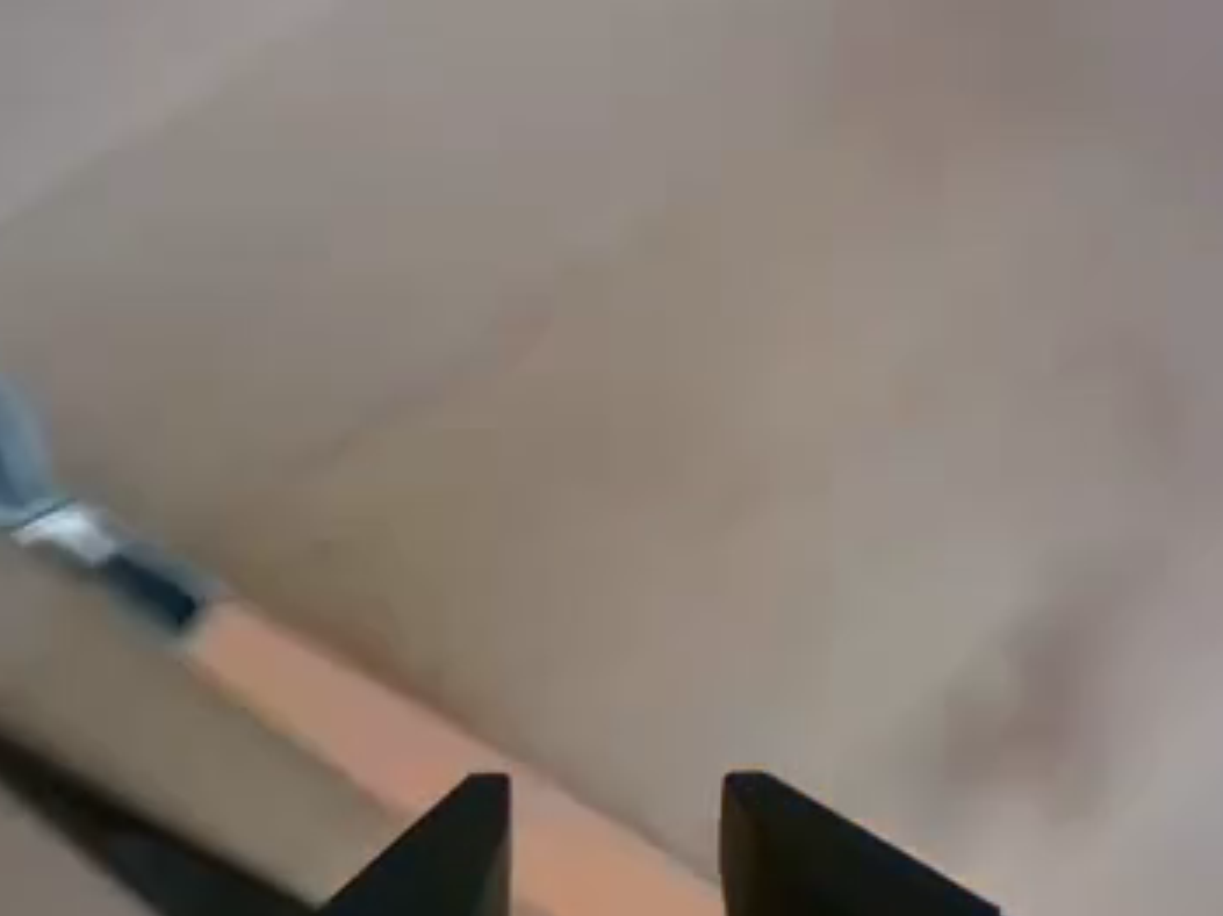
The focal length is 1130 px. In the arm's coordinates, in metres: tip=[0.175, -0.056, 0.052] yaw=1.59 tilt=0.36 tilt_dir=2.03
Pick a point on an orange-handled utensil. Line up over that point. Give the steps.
Orange-handled utensil: pixel (395, 757)
Where the gripper would land: (443, 673)
Offset right in the picture ≈ -0.007 m
Offset up in the picture ≈ -0.013 m
Picture right, in the arm's axes = (cos(yaw), sin(yaw)) = (cos(1.59), sin(1.59)) = (-0.019, 1.000)
Picture up, in the arm's axes = (-sin(yaw), cos(yaw)) = (-1.000, -0.019)
Move = offset right × picture right + offset up × picture up = -0.007 × (-0.019, 1.000) + (-0.013) × (-1.000, -0.019) = (0.013, -0.007) m
New position = tip + move = (0.175, -0.056) + (0.013, -0.007) = (0.188, -0.063) m
Length of the move = √(0.013² + (-0.007)²) = 0.015 m
Lined up already (within 0.02 m)? 0.015 < 0.02, so yes
